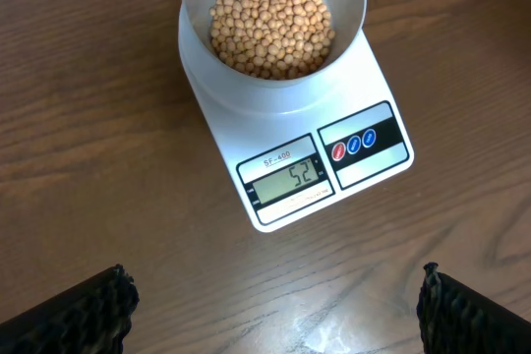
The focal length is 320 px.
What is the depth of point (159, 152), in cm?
27.2
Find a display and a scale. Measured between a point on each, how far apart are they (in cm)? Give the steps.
Display: at (295, 176), depth ≈ 26.3 cm
Scale: at (311, 137), depth ≈ 26.4 cm
Offset across the image ≈ 3.5 cm
Depth offset = 26.4 − 26.3 = 0.1 cm
Distance = √(offset across the image² + depth offset²) = √(3.5² + 0.1²) = 3.5 cm
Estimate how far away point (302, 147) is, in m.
0.262
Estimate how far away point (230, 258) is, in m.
0.272
